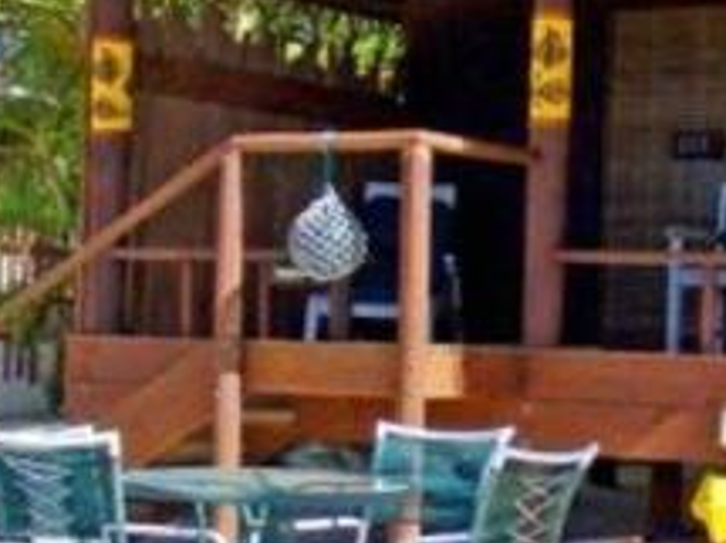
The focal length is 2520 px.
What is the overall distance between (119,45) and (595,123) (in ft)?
10.1

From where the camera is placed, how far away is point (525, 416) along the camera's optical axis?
1060 centimetres

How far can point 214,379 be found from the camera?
10.9 meters

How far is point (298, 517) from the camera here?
7.96 metres

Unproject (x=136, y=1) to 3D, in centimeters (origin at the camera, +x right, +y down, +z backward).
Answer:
(-111, -133, -1262)

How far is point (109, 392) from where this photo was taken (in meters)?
11.7

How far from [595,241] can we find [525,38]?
1.23m

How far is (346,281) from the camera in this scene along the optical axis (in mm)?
12382

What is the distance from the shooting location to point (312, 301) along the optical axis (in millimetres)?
12859

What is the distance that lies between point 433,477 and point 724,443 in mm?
2048

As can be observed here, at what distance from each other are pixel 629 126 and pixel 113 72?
3176mm

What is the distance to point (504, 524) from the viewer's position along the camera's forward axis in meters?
7.08

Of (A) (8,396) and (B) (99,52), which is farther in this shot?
(A) (8,396)

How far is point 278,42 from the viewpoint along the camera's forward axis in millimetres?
14697

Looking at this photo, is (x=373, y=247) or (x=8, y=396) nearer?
(x=373, y=247)

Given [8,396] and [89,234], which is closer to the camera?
[89,234]

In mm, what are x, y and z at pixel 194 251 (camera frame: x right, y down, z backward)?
(-786, -94, -11948)

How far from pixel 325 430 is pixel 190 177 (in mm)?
1373

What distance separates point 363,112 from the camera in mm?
14031

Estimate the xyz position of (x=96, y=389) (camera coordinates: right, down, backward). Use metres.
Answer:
(-1.22, 0.54, -11.73)

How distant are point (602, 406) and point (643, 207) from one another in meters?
3.60
